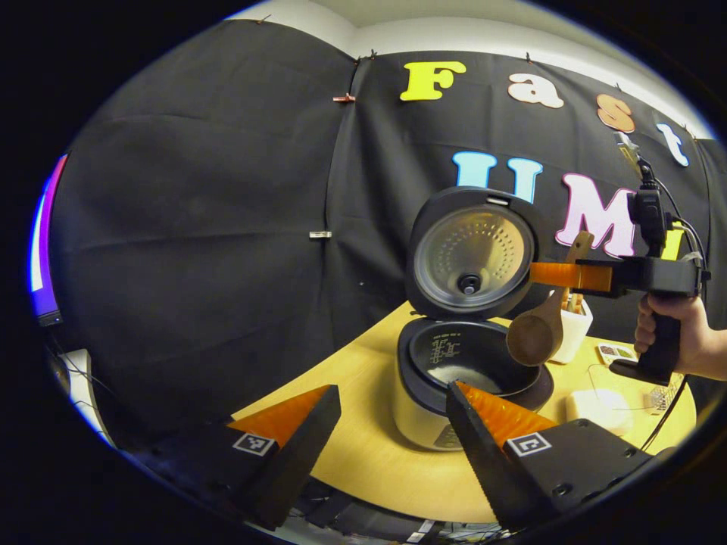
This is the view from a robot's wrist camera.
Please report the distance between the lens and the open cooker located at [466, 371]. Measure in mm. 400 millimetres
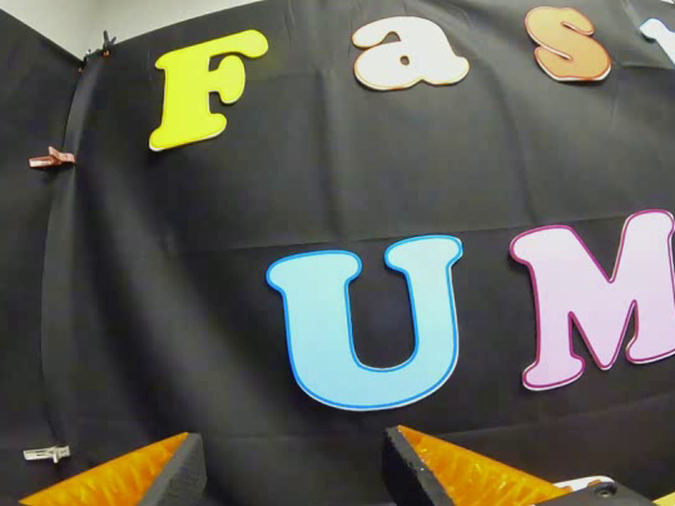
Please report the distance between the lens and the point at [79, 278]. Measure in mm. 739 millimetres
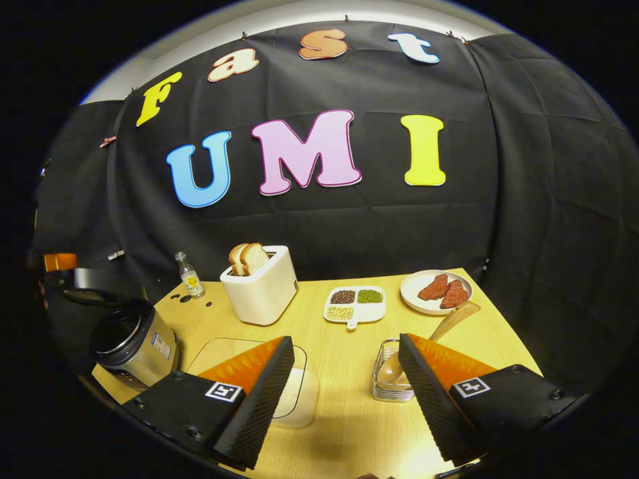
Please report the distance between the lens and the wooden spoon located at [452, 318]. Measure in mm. 209 millimetres
